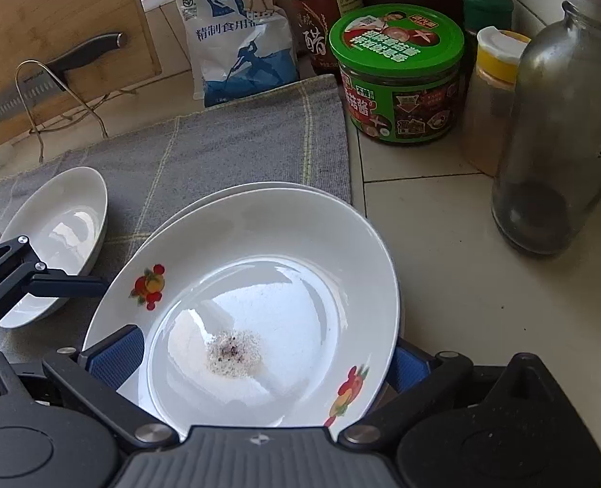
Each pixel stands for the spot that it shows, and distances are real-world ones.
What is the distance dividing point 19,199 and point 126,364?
433 millimetres

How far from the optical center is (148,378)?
0.538ft

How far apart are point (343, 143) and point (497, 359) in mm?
191

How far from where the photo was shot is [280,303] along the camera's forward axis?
0.168 m

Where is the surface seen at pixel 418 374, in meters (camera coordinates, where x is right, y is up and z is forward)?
(0.035, -0.038, 0.096)

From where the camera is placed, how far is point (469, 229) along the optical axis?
0.211 metres

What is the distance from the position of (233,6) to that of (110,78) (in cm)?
16.5

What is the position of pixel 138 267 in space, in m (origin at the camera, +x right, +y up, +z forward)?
(-0.092, -0.013, 0.188)

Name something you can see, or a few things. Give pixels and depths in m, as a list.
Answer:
- pale tiled table [424, 218]: 0.223 m
- white oval dish [67, 227]: 0.298 m
- grey checked cloth [224, 146]: 0.306 m

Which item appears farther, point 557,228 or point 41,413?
point 557,228

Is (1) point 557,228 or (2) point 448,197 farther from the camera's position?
(2) point 448,197

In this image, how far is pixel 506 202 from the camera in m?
0.186

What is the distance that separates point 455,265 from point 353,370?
110 mm

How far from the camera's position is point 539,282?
0.180 metres

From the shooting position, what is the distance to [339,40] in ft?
0.741

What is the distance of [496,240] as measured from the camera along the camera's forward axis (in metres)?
0.202

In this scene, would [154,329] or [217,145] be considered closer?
[154,329]

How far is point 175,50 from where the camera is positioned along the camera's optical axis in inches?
15.86
